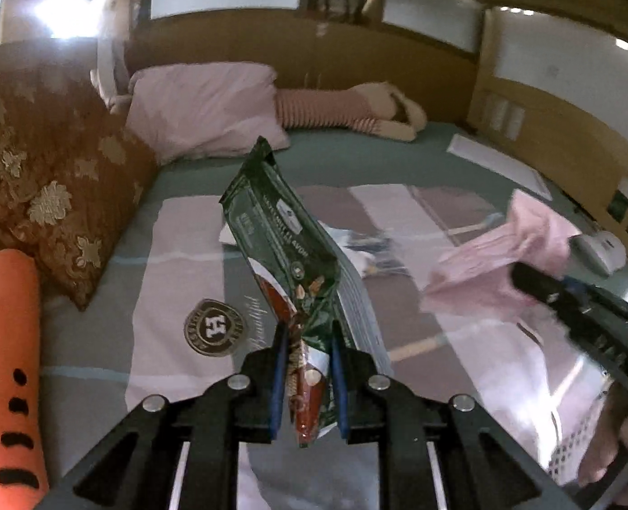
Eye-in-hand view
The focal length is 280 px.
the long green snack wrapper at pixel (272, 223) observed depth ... 12.8cm
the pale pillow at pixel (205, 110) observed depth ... 66.6cm
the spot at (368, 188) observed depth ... 61.3cm
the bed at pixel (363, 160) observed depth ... 74.7cm
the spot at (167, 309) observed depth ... 32.2cm
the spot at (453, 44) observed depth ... 110.7cm
